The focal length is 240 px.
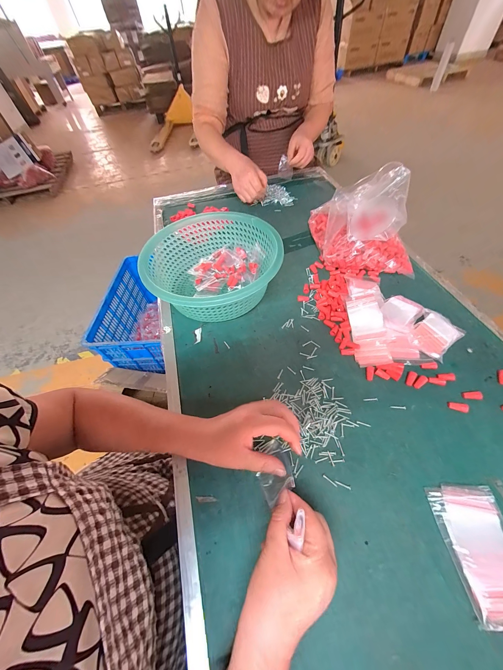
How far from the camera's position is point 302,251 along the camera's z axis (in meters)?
0.63

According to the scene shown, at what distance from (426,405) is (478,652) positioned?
0.810ft

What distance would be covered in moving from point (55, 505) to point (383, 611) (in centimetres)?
33.8

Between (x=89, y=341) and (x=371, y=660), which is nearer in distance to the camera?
(x=371, y=660)

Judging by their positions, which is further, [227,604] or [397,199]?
[397,199]

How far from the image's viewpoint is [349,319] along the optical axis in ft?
1.50

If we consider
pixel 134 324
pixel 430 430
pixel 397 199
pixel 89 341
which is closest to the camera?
pixel 430 430

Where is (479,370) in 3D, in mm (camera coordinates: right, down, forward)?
(375, 59, 400)

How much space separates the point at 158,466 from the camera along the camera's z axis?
433 mm

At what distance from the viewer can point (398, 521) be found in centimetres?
29.2

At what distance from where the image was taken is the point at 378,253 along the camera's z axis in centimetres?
53.1

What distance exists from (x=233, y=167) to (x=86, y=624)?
87.6 centimetres

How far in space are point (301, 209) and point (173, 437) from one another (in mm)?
716

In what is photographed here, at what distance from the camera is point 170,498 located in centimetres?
37.4

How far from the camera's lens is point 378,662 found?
0.769 ft

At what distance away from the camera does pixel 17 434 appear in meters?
0.23

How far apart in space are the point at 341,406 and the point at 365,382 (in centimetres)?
6.2

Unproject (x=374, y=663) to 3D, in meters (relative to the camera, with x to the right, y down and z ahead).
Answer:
(0.119, 0.317, 0.234)

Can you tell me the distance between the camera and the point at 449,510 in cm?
28.6

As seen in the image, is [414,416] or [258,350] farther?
[258,350]

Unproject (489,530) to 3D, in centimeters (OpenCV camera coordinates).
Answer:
(26.7, 22.0, 27.3)

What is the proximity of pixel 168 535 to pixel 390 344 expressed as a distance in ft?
1.42

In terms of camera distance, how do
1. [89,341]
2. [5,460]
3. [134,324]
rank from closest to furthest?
[5,460]
[89,341]
[134,324]
